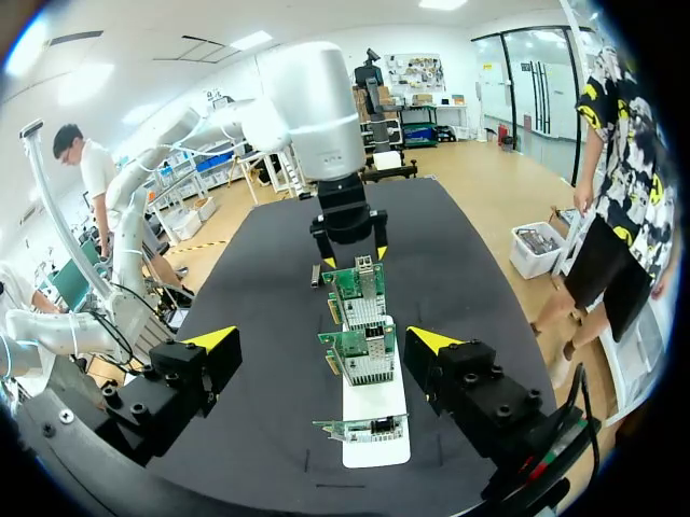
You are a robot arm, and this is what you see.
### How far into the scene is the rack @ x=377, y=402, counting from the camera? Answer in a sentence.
The camera's distance to the rack @ x=377, y=402 comes out to 237 mm.

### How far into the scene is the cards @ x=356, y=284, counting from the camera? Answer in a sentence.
The camera's distance to the cards @ x=356, y=284 comes out to 244 mm.

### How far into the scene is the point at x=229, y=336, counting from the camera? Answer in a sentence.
The camera's distance to the point at x=229, y=336 comes out to 94 mm.

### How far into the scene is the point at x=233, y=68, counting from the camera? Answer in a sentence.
The camera's distance to the point at x=233, y=68 comes out to 2626 mm.

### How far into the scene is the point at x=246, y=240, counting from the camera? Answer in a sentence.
The camera's distance to the point at x=246, y=240 comes out to 649 mm.

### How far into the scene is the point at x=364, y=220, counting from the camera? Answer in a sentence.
The camera's distance to the point at x=364, y=220 comes out to 324 mm.

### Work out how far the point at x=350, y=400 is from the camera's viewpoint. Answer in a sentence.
Along the camera's viewing axis, the point at x=350, y=400 is 248 mm out.

